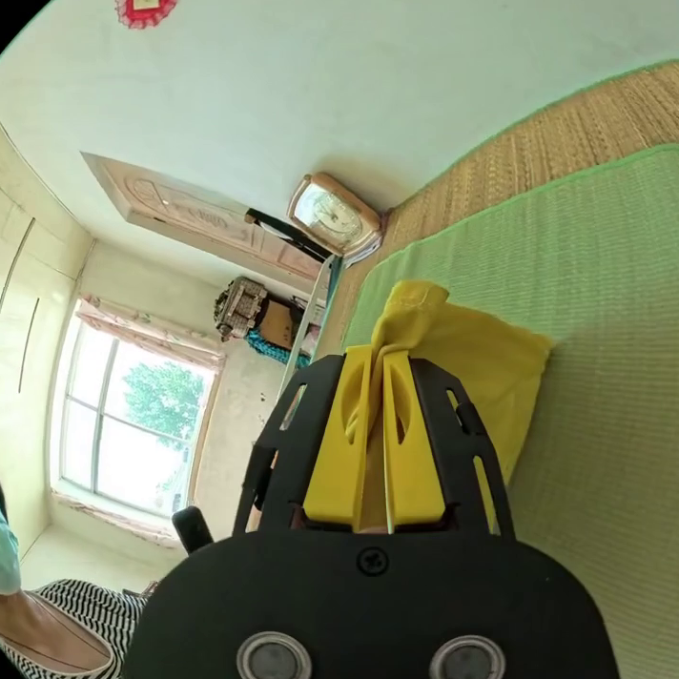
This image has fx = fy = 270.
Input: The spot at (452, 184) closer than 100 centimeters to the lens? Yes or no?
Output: Yes.
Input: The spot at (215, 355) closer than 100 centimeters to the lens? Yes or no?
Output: No.
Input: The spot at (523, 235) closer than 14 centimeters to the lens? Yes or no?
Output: No.
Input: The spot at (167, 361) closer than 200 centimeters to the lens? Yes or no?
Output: No.
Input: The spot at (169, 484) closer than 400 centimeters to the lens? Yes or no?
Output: Yes.
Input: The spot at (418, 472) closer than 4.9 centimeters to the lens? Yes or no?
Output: No.
